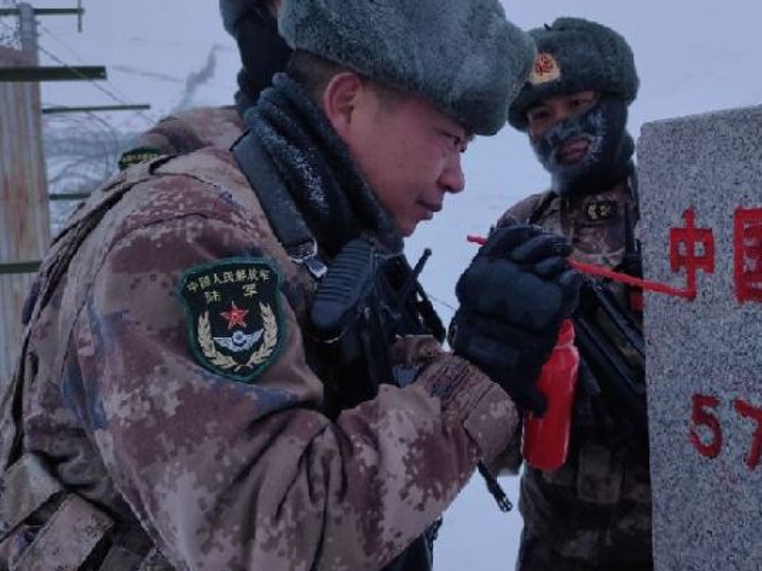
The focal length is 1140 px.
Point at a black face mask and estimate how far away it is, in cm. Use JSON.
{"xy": [598, 154], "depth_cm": 208.6}
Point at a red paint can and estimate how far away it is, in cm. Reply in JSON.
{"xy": [559, 407], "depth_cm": 140.3}
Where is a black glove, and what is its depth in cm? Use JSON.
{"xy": [516, 308], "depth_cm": 124.7}
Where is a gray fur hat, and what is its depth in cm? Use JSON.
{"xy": [410, 29], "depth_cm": 125.7}
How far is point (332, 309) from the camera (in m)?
1.19
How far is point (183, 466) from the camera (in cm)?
104.6
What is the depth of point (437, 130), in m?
1.30
